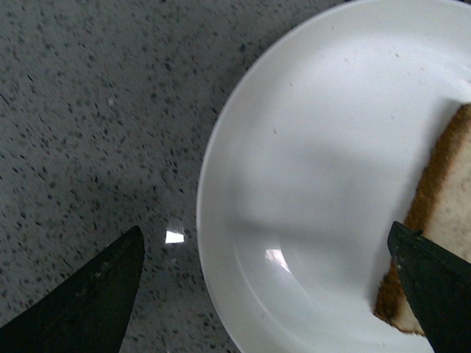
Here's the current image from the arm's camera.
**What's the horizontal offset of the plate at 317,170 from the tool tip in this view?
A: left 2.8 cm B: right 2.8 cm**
B: right 2.8 cm

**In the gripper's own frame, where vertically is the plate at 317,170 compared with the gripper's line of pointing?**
up 0.3 cm

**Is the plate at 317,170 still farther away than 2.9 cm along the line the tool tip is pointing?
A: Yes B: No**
A: Yes

